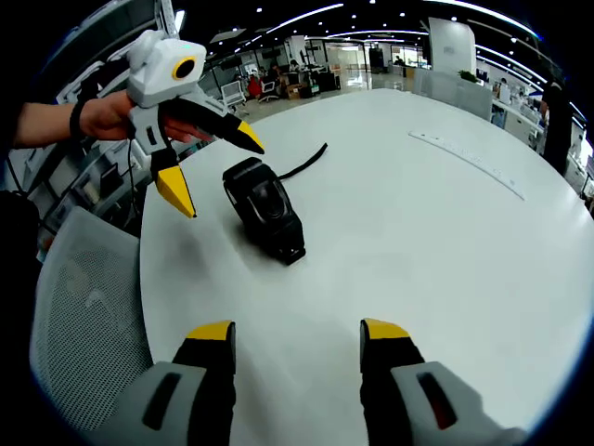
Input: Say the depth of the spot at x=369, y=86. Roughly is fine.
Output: About 3.76 meters.
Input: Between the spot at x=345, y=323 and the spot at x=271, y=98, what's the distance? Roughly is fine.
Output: About 5.35 meters.
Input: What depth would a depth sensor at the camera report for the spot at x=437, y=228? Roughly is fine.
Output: About 0.19 meters.
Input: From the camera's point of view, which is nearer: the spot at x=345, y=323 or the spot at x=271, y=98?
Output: The spot at x=345, y=323.
